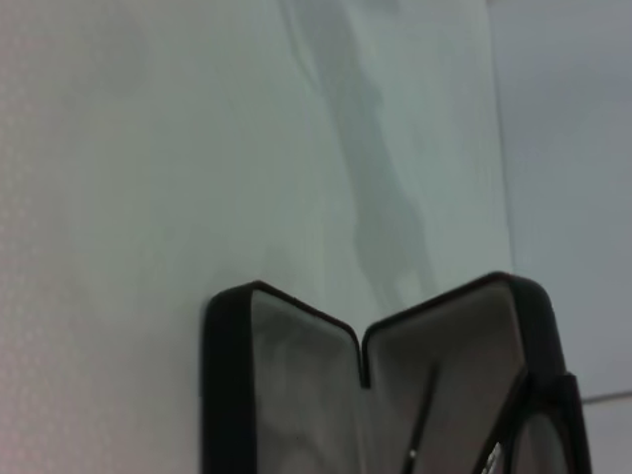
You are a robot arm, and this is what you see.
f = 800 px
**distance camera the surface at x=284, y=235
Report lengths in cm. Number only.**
23.8

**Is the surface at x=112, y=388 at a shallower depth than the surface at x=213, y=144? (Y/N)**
Y

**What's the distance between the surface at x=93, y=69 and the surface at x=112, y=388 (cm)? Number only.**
6.8

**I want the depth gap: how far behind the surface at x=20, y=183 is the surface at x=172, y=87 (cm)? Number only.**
5.0

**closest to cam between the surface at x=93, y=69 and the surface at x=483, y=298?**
surface at x=93, y=69

